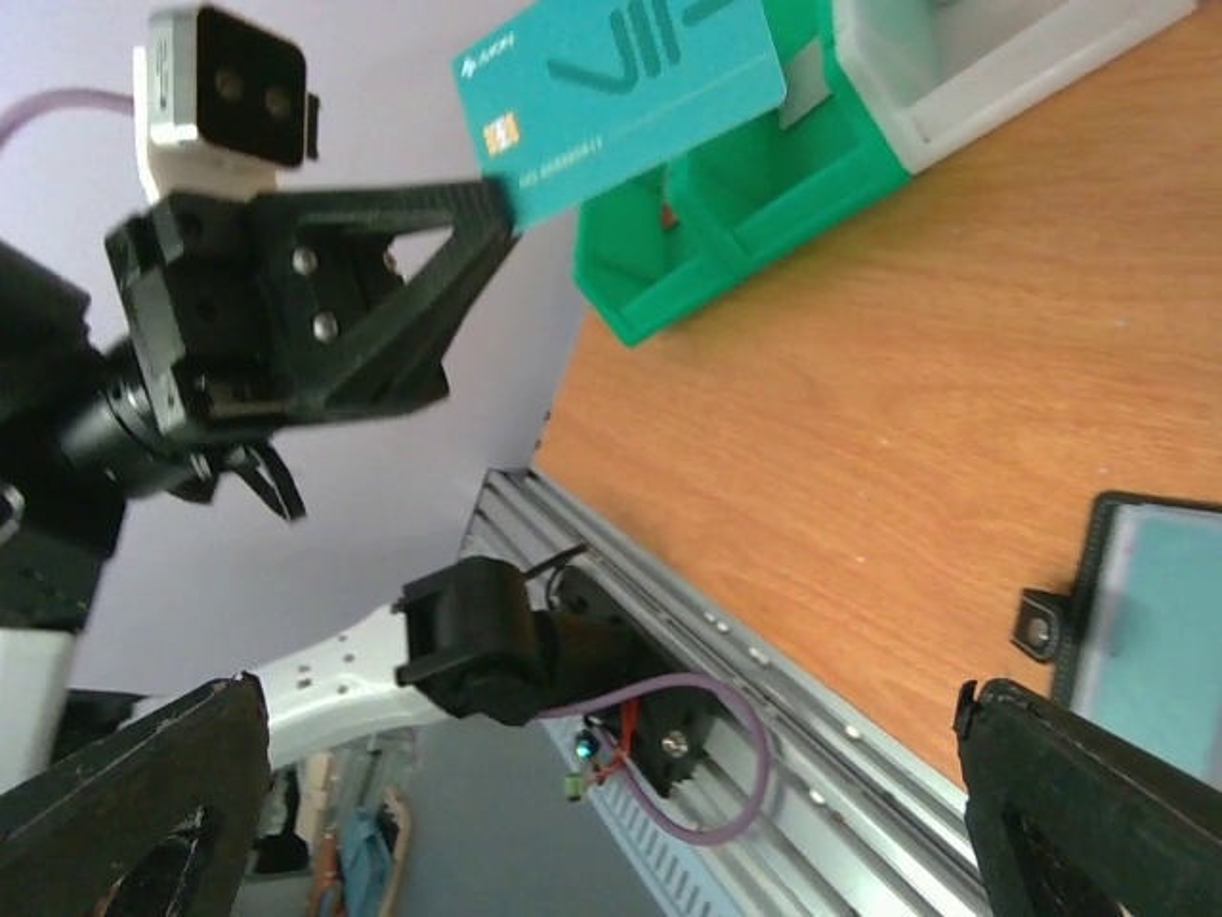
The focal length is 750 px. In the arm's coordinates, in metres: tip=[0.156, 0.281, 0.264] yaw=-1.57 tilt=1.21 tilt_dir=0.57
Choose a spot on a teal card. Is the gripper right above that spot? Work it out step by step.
Teal card: at (583, 94)
Going straight down, the gripper lands: right of the image
Gap right in the image ≈ -0.028 m
Gap up in the image ≈ 0.154 m
Image right, in the arm's axes = (cos(yaw), sin(yaw)) = (cos(-1.57), sin(-1.57)) = (0.001, -1.000)
Image up, in the arm's axes = (-sin(yaw), cos(yaw)) = (1.000, 0.001)
Move = gap right * image right + gap up * image up = -0.028 * (0.001, -1.000) + 0.154 * (1.000, 0.001) = (0.154, 0.028) m
New position = tip + move = (0.156, 0.281) + (0.154, 0.028) = (0.310, 0.309) m
Length of the move = sqrt(0.154^2 + 0.028^2) = 0.157 m
Lined up (within 0.02 m)? 0.157 >= 0.02, so no
